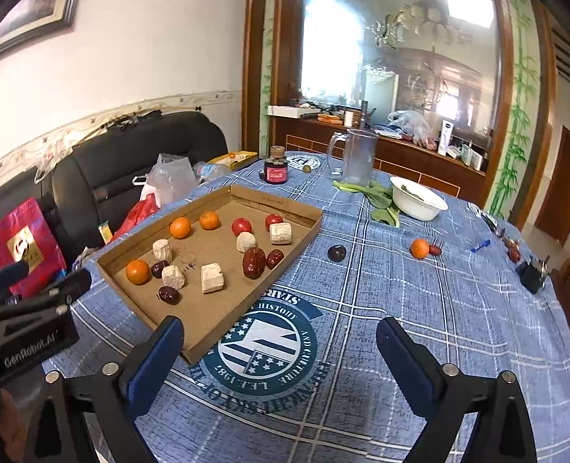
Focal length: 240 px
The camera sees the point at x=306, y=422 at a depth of 6.1 inches.
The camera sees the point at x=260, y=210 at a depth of 18.0 inches.
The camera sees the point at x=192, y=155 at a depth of 48.7 inches.
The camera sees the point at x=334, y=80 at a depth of 47.3 inches.
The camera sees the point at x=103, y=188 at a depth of 33.7 inches.
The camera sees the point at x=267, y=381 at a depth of 7.5 inches.
